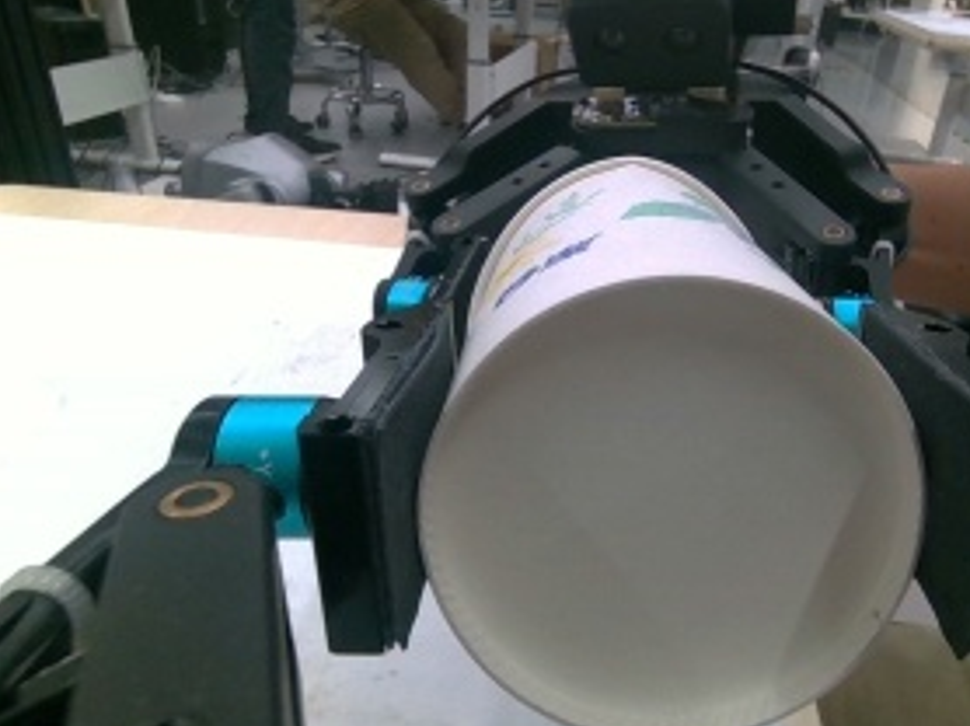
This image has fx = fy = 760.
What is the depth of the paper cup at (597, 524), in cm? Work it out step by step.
Real size ≈ 5.3 cm
Edge pixels: (470, 647), (821, 311)
Size in pixels = √((821 - 470)² + (647 - 311)²) = 486 px
Depth = focal length · real size / size in pixels = 760 · 5.3 / 486 = 8.3 cm
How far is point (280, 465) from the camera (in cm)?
8.3
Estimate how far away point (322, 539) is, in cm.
7.8
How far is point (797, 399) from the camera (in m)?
0.08
